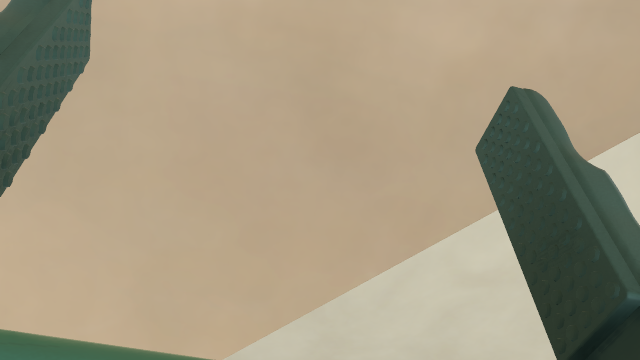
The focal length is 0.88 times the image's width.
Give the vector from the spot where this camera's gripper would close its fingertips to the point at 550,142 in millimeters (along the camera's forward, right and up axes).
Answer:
(-16, 56, -19)

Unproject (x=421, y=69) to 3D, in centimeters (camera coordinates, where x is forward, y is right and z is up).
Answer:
(21.9, 4.0, 4.3)

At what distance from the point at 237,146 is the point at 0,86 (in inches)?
5.98

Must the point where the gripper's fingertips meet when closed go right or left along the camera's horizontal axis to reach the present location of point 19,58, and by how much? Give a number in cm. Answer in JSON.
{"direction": "left", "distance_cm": 4.7}

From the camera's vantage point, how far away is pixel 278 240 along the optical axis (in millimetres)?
276

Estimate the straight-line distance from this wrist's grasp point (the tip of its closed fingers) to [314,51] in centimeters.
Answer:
7.3

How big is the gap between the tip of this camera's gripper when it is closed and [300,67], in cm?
7.6

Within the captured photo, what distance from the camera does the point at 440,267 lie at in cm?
143.7

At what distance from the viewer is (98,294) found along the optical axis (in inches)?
11.78

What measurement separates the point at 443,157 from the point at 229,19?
0.108m

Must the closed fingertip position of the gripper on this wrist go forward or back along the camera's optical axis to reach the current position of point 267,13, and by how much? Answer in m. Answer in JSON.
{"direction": "forward", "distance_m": 0.060}

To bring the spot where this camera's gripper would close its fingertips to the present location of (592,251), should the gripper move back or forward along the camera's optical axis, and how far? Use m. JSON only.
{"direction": "back", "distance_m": 0.041}

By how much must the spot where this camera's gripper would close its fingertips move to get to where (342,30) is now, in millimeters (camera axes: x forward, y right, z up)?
(65, 12, 28)

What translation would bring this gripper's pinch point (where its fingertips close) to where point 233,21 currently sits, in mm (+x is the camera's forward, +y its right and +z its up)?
(62, -28, 31)

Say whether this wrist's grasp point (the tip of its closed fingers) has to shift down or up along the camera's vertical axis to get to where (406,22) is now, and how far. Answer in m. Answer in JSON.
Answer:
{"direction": "up", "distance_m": 0.031}

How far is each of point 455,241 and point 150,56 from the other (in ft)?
4.091

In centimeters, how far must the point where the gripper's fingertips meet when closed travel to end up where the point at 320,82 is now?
7.9

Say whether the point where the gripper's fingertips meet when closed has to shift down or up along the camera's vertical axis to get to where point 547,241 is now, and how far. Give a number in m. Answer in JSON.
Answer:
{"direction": "down", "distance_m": 0.040}

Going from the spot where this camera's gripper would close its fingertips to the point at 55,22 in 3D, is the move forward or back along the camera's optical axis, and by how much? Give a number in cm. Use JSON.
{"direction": "back", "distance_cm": 3.5}

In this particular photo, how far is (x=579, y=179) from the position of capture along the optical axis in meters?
0.117
